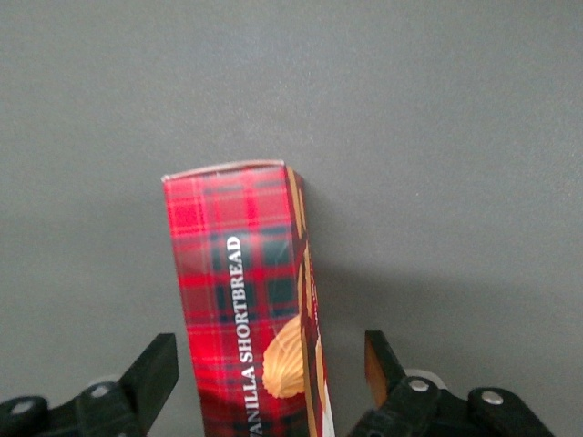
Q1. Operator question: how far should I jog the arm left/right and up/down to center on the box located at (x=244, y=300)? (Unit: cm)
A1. left: 0.4 / up: 3.5

